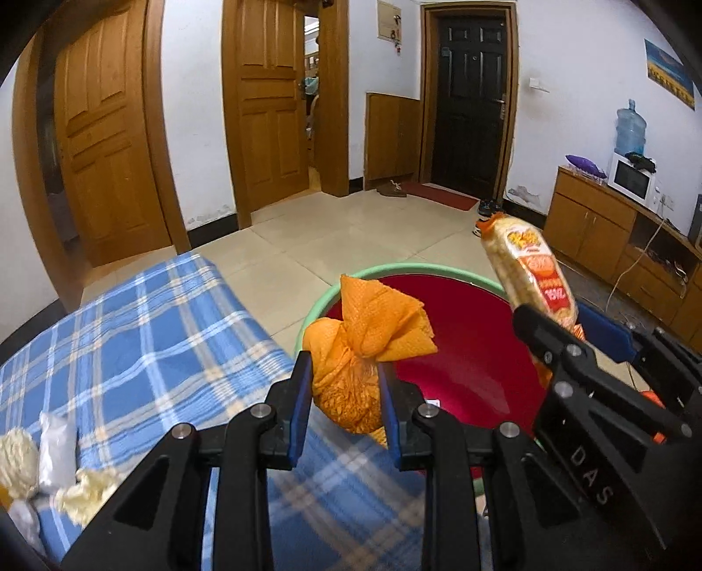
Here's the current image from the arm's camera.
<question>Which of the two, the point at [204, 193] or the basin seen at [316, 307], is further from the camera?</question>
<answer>point at [204, 193]</answer>
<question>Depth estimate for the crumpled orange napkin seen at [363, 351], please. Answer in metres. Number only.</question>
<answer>0.104</answer>
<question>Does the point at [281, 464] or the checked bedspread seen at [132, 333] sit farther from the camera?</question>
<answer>checked bedspread seen at [132, 333]</answer>
